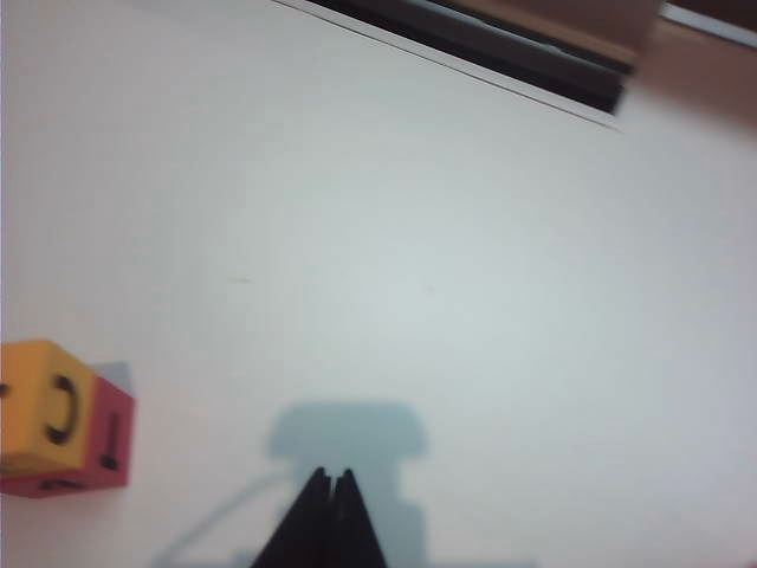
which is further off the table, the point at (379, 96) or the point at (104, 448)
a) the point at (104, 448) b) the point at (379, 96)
a
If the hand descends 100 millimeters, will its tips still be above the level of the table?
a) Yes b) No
a
